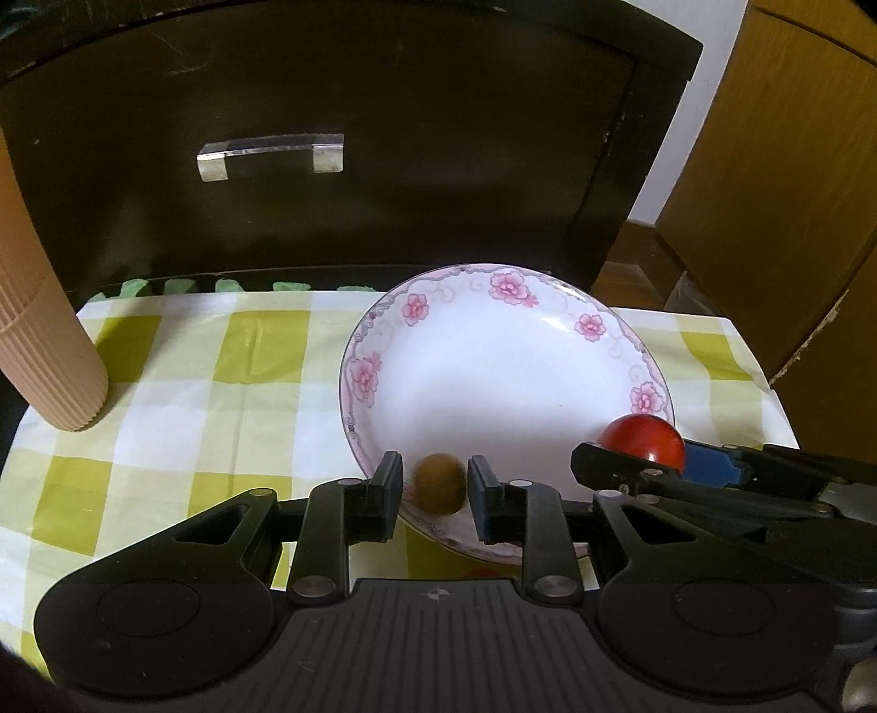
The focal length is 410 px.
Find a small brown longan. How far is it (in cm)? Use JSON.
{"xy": [439, 476], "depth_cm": 14.6}
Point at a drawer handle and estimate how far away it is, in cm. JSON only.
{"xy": [260, 154], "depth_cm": 20.1}
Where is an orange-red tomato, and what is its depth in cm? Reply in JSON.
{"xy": [647, 436], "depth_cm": 15.8}
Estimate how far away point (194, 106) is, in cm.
17.6
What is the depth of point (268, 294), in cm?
26.5
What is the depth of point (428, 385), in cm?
23.3
